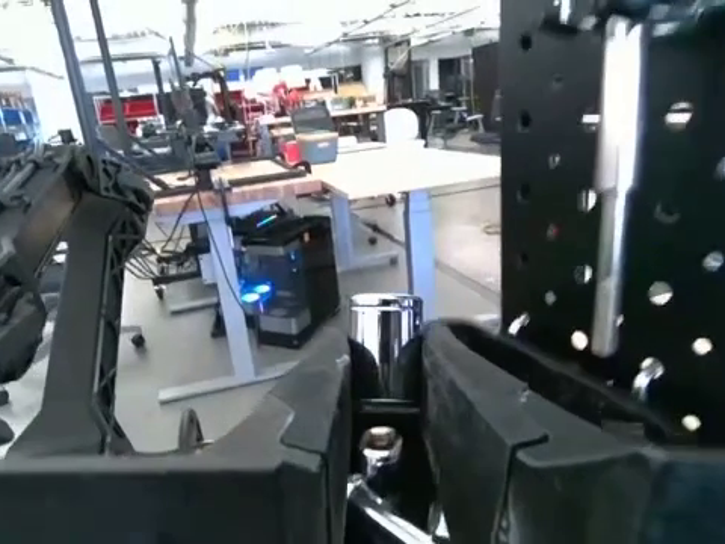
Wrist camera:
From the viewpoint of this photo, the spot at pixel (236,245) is two hundred twenty centimetres away.
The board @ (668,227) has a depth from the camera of fourteen centimetres.
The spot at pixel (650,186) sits fourteen centimetres from the camera.
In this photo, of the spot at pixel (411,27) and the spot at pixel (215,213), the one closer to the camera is the spot at pixel (215,213).
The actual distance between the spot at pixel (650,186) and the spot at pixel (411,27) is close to four hundred eighty-one centimetres.
